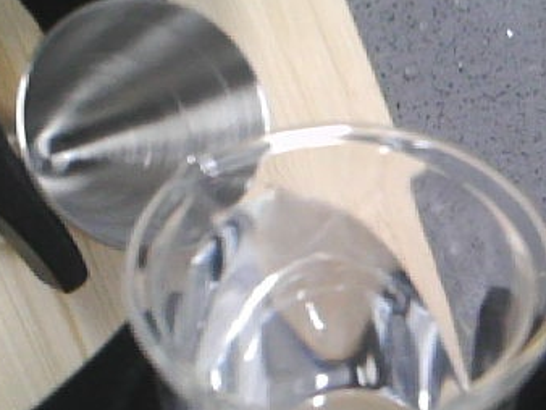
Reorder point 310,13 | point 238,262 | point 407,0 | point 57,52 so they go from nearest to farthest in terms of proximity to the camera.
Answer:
point 238,262
point 57,52
point 310,13
point 407,0

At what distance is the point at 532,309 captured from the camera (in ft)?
0.349

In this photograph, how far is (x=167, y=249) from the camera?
10.5cm

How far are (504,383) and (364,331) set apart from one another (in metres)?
0.024

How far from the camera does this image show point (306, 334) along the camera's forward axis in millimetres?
120

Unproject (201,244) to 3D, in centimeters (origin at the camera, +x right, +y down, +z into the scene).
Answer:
(-1.0, 0.5, 11.0)

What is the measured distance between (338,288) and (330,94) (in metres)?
0.198

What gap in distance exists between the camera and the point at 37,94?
0.450 ft

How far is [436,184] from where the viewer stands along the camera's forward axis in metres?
0.110

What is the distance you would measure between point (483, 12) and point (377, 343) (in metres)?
0.285

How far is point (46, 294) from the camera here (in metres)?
0.264

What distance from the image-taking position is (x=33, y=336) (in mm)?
263

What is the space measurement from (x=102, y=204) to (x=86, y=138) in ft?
0.048

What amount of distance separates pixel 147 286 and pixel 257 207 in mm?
20

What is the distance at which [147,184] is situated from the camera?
160 mm

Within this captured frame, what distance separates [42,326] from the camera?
0.264 meters

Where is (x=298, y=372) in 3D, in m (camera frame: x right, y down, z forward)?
(0.004, 0.024, 0.119)

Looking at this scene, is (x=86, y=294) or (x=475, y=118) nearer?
(x=86, y=294)

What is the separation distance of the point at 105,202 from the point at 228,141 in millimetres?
26

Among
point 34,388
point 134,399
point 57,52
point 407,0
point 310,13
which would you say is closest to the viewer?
point 134,399

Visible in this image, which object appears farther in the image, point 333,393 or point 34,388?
point 34,388

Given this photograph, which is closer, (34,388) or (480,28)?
(34,388)

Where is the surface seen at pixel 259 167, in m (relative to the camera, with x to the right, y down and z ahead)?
(-0.002, -0.005, 0.111)
